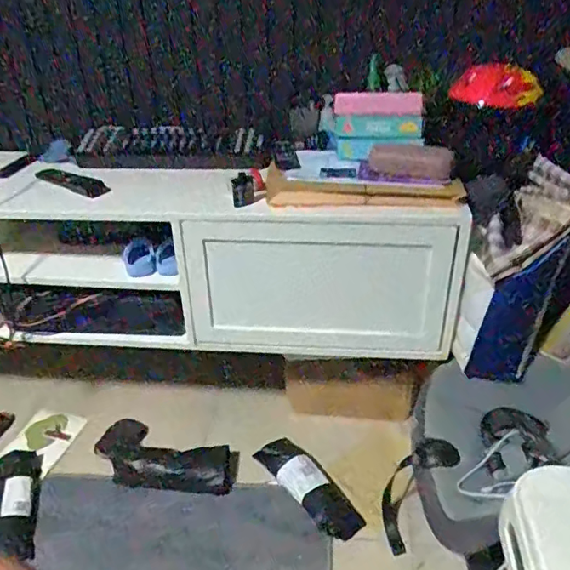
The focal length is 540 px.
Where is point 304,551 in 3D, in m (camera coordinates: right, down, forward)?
(0.044, 0.584, 1.181)

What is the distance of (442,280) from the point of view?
1115 mm

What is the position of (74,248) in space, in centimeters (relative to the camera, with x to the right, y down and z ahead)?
(-48.5, -8.3, 124.2)

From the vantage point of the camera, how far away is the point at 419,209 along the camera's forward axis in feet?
3.44

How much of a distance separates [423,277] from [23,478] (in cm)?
102.2

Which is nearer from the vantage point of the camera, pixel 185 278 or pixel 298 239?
pixel 298 239

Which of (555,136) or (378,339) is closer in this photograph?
(555,136)

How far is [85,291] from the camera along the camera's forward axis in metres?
1.22

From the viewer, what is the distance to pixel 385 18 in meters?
1.05

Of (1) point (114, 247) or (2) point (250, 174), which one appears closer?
(2) point (250, 174)

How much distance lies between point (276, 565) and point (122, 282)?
70.9 cm

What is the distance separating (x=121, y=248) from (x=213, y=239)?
271mm

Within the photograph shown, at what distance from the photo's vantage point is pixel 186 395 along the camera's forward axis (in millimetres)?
1599

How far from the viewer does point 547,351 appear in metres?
1.15

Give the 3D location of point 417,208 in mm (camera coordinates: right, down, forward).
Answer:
(258, -150, 1052)

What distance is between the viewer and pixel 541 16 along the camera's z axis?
101.9 centimetres

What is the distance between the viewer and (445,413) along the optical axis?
1210 mm

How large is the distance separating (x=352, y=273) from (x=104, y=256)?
579 mm

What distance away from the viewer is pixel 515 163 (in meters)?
1.11

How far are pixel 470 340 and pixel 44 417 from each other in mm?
1168

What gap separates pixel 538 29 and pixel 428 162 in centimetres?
31.5
